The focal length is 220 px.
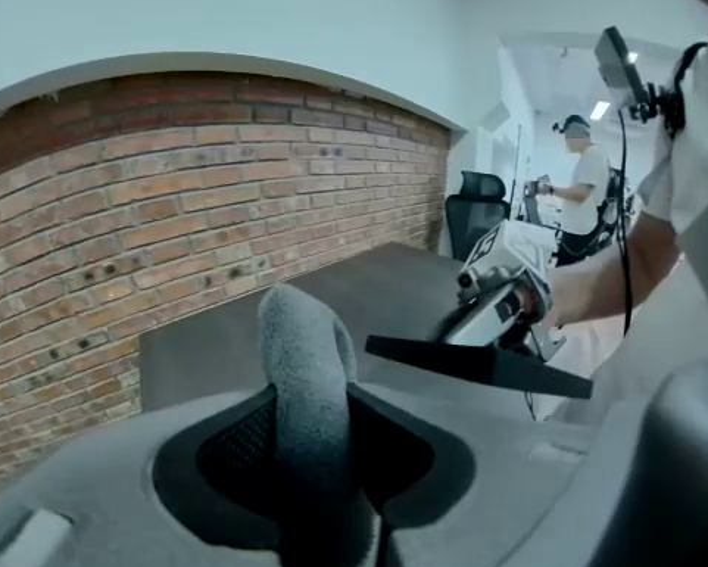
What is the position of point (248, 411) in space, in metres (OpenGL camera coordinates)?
(-0.038, -0.049, -0.071)

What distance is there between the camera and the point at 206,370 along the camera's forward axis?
41.4 centimetres

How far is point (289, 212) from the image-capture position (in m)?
0.722

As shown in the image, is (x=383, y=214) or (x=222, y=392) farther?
(x=383, y=214)

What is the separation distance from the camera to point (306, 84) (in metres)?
0.582

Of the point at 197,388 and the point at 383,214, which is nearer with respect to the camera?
the point at 197,388

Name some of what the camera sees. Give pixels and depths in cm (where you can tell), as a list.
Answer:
- brick wall (69, 240)
- grey cloth (305, 374): 8.9 cm

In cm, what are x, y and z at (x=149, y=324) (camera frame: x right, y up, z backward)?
(-59.6, -13.0, -48.7)

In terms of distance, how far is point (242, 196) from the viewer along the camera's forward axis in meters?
0.583

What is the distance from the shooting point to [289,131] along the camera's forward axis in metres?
0.611

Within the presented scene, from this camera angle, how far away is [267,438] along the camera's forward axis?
0.254ft

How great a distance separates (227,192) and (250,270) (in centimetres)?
26.6

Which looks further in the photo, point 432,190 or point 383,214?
point 432,190

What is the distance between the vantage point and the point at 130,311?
1.428 feet

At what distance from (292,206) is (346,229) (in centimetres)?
29.6

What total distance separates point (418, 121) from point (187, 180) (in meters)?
1.210

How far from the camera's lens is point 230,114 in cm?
46.3

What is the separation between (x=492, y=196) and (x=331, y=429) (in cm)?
166.6
